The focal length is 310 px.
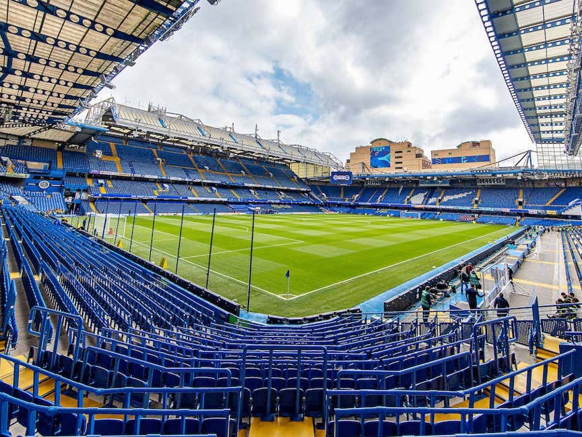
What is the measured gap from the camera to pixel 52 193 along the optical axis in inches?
1693

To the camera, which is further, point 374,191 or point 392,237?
point 374,191

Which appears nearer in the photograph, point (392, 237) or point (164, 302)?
point (164, 302)

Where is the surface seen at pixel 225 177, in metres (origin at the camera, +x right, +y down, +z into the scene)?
(-13.05, -8.34, 63.28)

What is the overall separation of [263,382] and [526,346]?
5666mm

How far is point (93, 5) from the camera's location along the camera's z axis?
1185 centimetres

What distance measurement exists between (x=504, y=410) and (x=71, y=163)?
189 feet

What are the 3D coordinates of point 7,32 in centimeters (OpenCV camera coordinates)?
(-1184, -779, 1329)

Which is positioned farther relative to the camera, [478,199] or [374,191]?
[374,191]

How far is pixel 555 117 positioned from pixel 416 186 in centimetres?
4493

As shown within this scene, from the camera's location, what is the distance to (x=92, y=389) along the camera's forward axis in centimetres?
284

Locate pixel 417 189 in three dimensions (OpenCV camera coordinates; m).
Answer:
(28.54, -6.39, 69.49)

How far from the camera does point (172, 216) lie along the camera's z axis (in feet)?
143

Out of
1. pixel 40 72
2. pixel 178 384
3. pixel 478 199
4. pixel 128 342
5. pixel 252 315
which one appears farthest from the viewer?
pixel 478 199

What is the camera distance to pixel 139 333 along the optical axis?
634cm

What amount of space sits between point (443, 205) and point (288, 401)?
212 feet

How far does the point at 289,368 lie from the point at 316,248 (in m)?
18.5

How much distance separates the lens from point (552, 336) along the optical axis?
22.4ft

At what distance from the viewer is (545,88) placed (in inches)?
813

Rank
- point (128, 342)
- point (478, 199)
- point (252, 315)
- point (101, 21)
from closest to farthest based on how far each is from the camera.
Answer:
point (128, 342), point (252, 315), point (101, 21), point (478, 199)

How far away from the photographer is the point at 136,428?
8.79 ft

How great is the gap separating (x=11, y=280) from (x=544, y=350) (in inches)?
416

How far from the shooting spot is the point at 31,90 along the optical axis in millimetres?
20310
